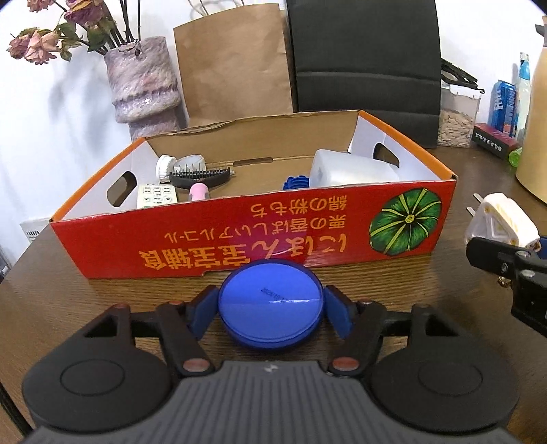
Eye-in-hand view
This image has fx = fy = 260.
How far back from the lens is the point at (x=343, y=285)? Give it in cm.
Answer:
17.4 cm.
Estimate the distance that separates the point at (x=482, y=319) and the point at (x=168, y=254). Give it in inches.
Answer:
About 9.3 in apart.
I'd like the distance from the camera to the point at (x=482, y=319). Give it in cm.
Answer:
The depth is 12.7 cm.
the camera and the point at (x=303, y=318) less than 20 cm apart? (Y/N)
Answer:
Y.
